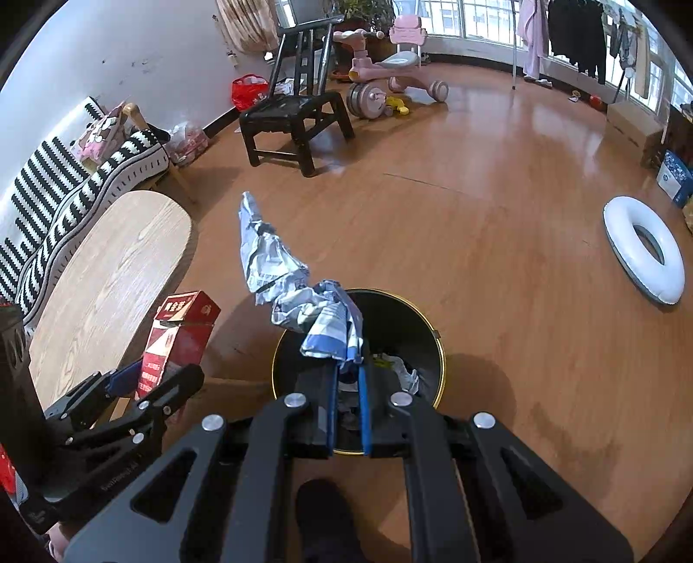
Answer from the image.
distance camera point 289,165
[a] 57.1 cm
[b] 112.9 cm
b
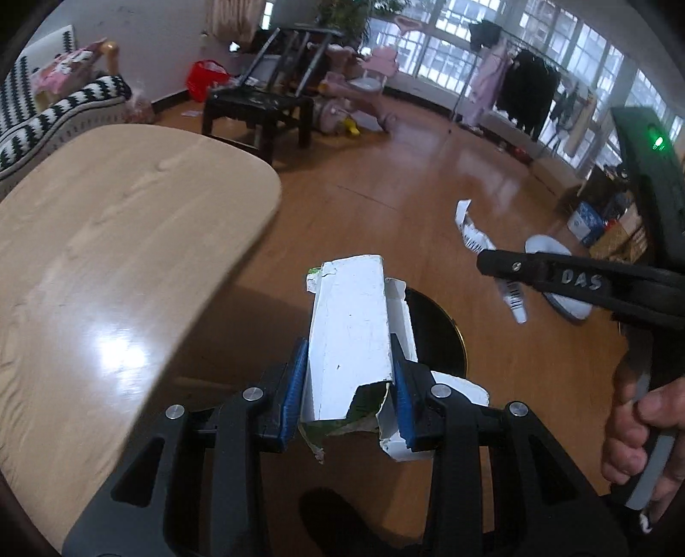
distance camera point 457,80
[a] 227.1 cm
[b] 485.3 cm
a
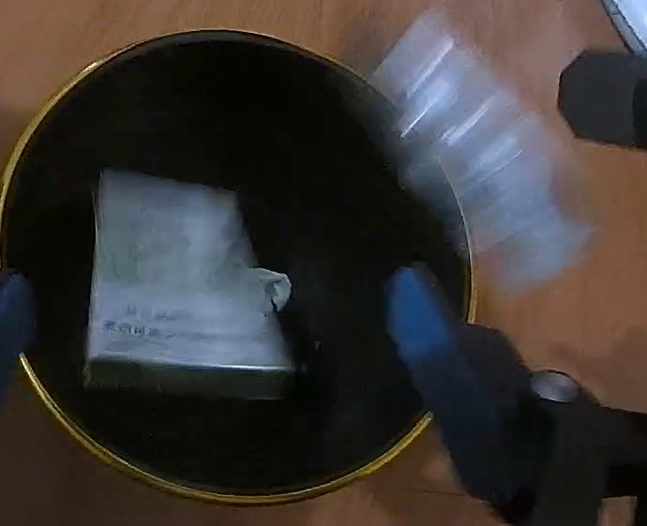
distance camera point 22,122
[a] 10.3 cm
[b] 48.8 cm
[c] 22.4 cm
b
